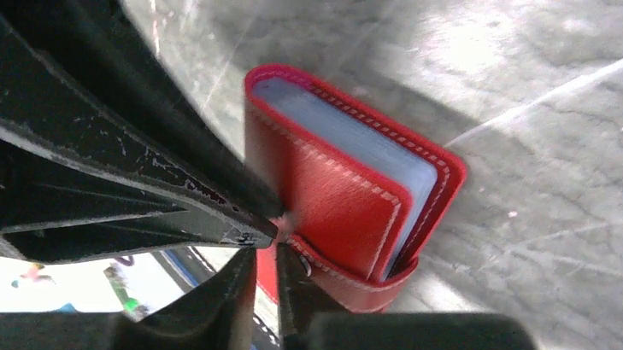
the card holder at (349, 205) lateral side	right
